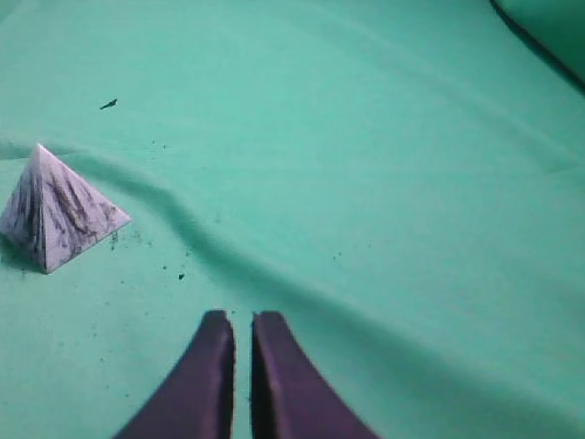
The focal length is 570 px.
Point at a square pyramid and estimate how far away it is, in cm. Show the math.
Pixel: (57, 210)
Edge pixels: (22, 256), (85, 180)
Size in the image = sqrt((85 - 22)**2 + (256 - 180)**2) = 99 px
Physical size ~ 5.6 cm
Depth = focal length * physical size / size in the image = 570 * 5.6 / 99 = 32.2 cm
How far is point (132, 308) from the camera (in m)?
0.297
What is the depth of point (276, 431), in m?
0.076
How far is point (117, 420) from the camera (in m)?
0.248
